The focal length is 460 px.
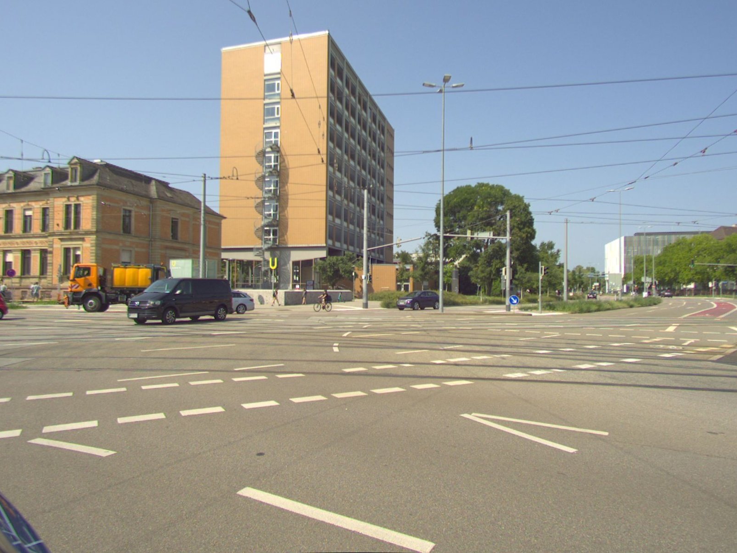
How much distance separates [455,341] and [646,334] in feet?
25.7

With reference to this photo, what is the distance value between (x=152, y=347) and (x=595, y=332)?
15.6 meters

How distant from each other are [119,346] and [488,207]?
237ft

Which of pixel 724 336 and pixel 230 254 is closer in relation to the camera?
pixel 724 336

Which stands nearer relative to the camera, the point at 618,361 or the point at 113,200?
the point at 618,361

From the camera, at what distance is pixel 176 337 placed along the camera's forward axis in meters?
14.6

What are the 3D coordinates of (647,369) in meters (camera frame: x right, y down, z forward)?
(5.57, 1.81, 9.27)

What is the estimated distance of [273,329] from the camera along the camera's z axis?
707 inches

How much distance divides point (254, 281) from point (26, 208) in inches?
1196

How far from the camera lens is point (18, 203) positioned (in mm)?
46909

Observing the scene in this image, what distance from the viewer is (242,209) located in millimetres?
70138

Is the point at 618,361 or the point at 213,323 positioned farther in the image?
the point at 213,323

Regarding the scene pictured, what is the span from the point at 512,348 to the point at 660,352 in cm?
371

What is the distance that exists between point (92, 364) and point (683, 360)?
42.1 ft

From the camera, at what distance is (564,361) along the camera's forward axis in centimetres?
1012

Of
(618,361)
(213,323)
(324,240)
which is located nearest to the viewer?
(618,361)

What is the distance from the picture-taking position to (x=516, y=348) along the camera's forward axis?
12614mm

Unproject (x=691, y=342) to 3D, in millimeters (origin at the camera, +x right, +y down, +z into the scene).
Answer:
(9967, 1973, 14356)

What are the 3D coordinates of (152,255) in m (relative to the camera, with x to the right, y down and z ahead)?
(-23.39, -2.15, 49.29)

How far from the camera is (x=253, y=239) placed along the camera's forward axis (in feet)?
228

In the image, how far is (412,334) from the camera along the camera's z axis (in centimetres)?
1619

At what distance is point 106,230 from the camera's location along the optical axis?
44.0 metres

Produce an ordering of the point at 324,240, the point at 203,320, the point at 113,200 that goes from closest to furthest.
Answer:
the point at 203,320 < the point at 113,200 < the point at 324,240
